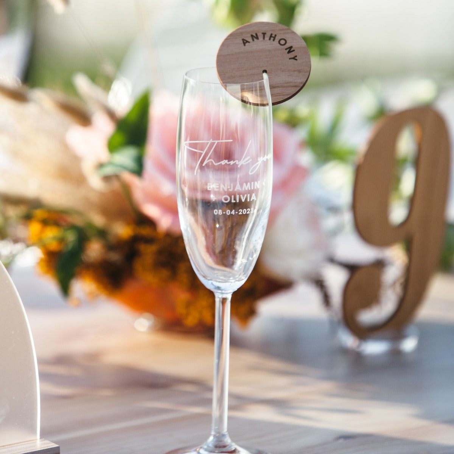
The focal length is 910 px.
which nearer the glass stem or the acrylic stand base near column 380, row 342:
the glass stem
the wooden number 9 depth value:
0.756 m
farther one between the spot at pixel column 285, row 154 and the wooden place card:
the spot at pixel column 285, row 154
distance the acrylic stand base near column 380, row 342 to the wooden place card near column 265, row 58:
0.314 m
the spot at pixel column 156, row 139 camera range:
0.660 m
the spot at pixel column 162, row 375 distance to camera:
0.656 m
